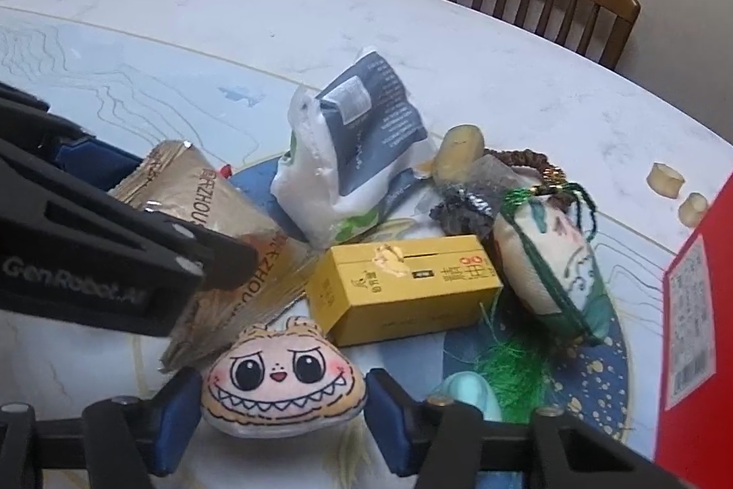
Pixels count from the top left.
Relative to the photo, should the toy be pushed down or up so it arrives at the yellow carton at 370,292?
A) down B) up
B
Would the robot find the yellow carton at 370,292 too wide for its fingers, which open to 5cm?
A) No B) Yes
A
